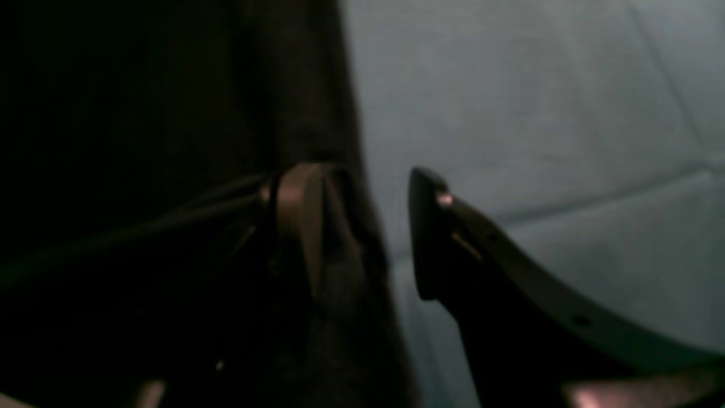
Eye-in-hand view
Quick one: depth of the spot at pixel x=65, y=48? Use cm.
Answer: Roughly 16.7 cm from the viewpoint.
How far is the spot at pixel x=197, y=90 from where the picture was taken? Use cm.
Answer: Around 15.7 cm.
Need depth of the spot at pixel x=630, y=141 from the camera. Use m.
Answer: The camera is 0.189 m from the spot at pixel x=630, y=141.
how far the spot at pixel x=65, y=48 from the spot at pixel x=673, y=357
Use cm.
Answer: Around 26.5 cm.
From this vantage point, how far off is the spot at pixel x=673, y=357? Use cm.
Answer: 4.5 cm or so.
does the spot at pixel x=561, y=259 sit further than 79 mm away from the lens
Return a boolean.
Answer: True
